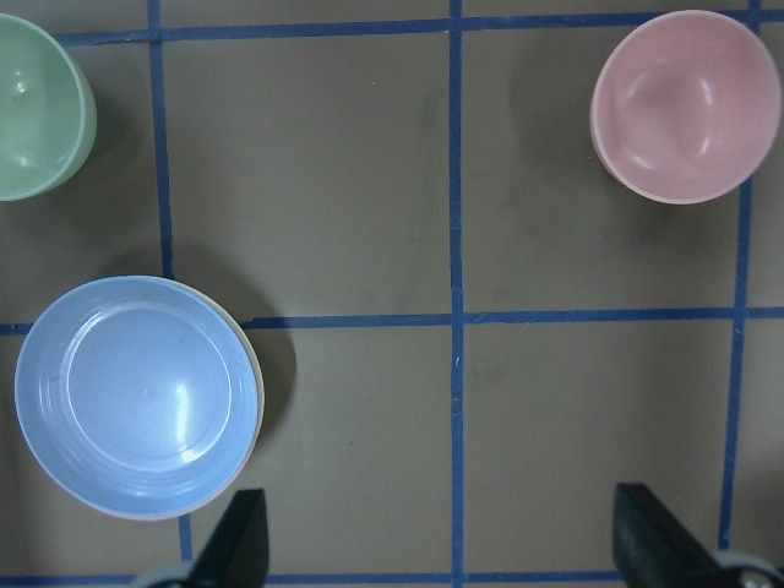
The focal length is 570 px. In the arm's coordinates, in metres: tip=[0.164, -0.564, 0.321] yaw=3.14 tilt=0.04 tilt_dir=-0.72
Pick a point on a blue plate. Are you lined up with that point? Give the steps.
Blue plate: at (140, 388)
Going straight down, the gripper lands at: (423, 337)
Gap right in the picture ~ -0.247 m
Gap up in the picture ~ -0.041 m
Picture right, in the arm's axes = (cos(yaw), sin(yaw)) = (cos(3.14), sin(3.14)) = (-1.000, 0.002)
Picture up, in the arm's axes = (-sin(yaw), cos(yaw)) = (-0.002, -1.000)
Move = gap right * picture right + gap up * picture up = -0.247 * (-1.000, 0.002) + (-0.041) * (-0.002, -1.000) = (0.247, 0.041) m
New position = tip + move = (0.164, -0.564) + (0.247, 0.041) = (0.411, -0.523) m
Length of the move = sqrt(0.247**2 + 0.041**2) = 0.250 m
Lined up (within 0.02 m)? 0.250 >= 0.02, so no
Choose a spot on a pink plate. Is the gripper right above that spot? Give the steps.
Pink plate: at (687, 103)
Going straight down, the gripper lands at: (423, 337)
Gap right in the picture ~ 0.215 m
Gap up in the picture ~ 0.188 m
Picture right, in the arm's axes = (cos(yaw), sin(yaw)) = (cos(3.14), sin(3.14)) = (-1.000, 0.002)
Picture up, in the arm's axes = (-sin(yaw), cos(yaw)) = (-0.002, -1.000)
Move = gap right * picture right + gap up * picture up = 0.215 * (-1.000, 0.002) + 0.188 * (-0.002, -1.000) = (-0.215, -0.188) m
New position = tip + move = (0.164, -0.564) + (-0.215, -0.188) = (-0.051, -0.752) m
Length of the move = sqrt((-0.215)**2 + (-0.188)**2) = 0.286 m
Lined up (within 0.02 m)? 0.286 >= 0.02, so no
